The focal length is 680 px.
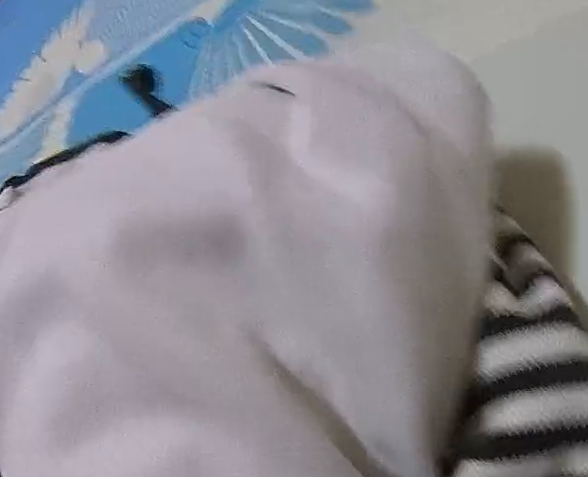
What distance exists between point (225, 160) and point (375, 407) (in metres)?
0.068

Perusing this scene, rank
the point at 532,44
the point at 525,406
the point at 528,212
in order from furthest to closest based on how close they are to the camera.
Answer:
the point at 532,44 > the point at 528,212 > the point at 525,406

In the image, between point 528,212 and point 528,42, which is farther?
point 528,42

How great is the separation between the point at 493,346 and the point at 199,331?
67mm

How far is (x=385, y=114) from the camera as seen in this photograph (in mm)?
158

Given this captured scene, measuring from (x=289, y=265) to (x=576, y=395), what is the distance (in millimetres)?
70

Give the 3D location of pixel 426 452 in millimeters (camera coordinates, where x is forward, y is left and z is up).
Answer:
(139, -28, -46)

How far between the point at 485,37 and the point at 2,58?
595 millimetres

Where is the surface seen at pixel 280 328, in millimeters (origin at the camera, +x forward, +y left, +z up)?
(150, 3, -20)

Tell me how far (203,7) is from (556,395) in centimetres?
36.7

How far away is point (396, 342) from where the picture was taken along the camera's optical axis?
0.142 m

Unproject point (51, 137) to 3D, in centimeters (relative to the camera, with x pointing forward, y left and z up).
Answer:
(48.2, 18.0, 7.8)

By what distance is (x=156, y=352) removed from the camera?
157mm

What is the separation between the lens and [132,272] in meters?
0.163

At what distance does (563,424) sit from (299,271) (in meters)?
0.067

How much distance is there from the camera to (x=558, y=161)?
217mm

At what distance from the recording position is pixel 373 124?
0.517 feet

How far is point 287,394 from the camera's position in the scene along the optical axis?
0.146m

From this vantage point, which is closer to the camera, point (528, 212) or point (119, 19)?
point (528, 212)

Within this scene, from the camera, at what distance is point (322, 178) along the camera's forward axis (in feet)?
0.511

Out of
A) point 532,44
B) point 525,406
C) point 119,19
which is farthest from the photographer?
point 119,19

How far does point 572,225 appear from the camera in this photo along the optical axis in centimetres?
20.2

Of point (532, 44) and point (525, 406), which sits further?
point (532, 44)
